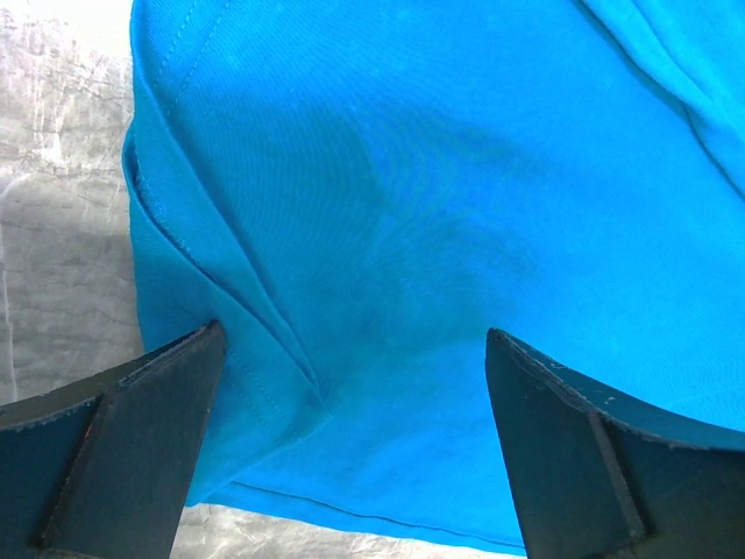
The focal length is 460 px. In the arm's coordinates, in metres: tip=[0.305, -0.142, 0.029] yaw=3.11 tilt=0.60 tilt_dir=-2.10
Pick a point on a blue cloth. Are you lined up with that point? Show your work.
Blue cloth: at (370, 183)
Spot straight below the gripper: (338, 312)
Gap right in the picture: about 0.011 m
Gap up in the picture: about 0.047 m
Picture right, in the arm's axes = (cos(yaw), sin(yaw)) = (cos(3.11), sin(3.11)) = (-1.000, 0.032)
Picture up, in the arm's axes = (-sin(yaw), cos(yaw)) = (-0.032, -1.000)
Move = gap right * picture right + gap up * picture up = 0.011 * (-1.000, 0.032) + 0.047 * (-0.032, -1.000) = (-0.013, -0.047) m
New position = tip + move = (0.305, -0.142) + (-0.013, -0.047) = (0.292, -0.189) m
Distance to move = sqrt((-0.013)^2 + (-0.047)^2) = 0.049 m
Lined up (within 0.02 m)? 0.049 >= 0.02, so no
